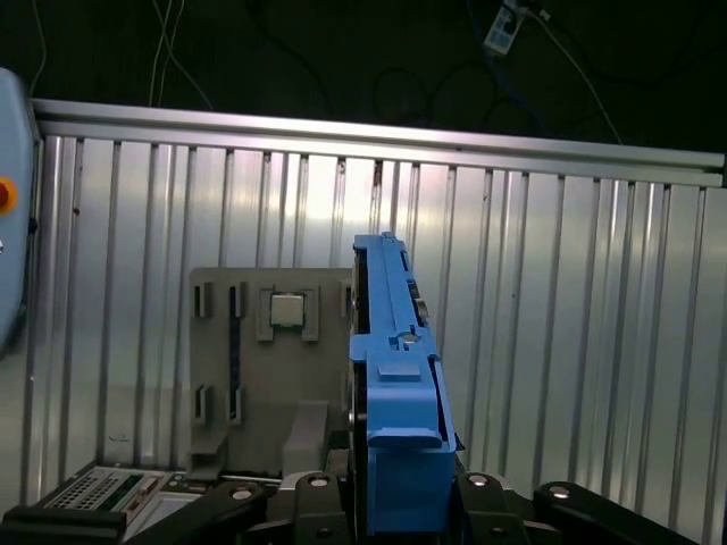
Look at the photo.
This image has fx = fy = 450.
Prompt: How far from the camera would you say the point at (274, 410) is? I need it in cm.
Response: 48.1 centimetres.

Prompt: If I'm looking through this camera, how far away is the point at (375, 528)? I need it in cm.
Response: 11.0 centimetres.

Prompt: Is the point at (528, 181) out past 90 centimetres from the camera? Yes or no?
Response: No.

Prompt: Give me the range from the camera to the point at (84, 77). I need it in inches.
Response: 50.9 inches.

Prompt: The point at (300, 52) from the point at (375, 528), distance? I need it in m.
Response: 1.393 metres.

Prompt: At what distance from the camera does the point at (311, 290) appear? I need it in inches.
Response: 18.6 inches.

